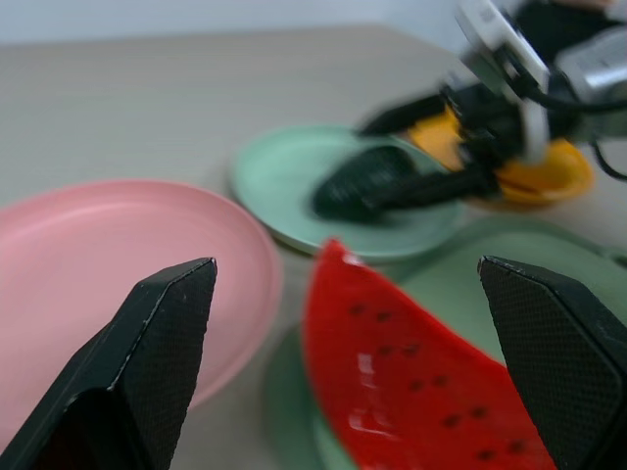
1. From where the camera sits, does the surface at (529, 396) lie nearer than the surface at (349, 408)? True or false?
True
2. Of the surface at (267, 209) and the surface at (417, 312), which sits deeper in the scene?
The surface at (267, 209)
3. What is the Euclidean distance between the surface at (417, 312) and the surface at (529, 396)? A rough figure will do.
8 centimetres
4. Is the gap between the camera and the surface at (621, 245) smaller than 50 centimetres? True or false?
True
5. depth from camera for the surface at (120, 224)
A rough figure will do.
28 centimetres
